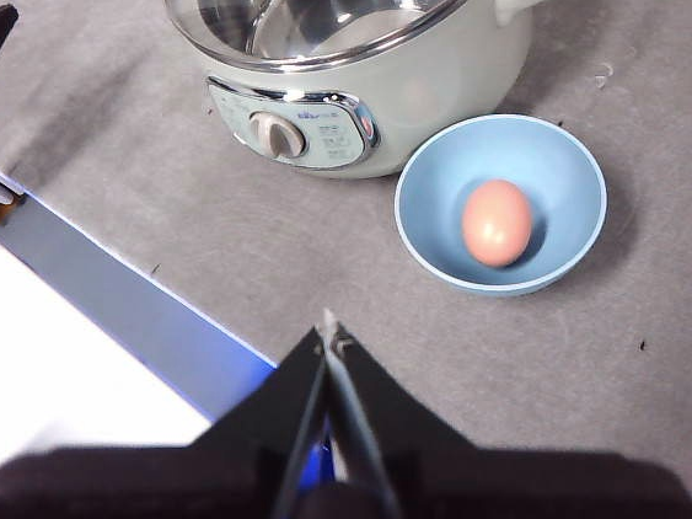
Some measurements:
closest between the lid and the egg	the egg
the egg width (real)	4.1cm
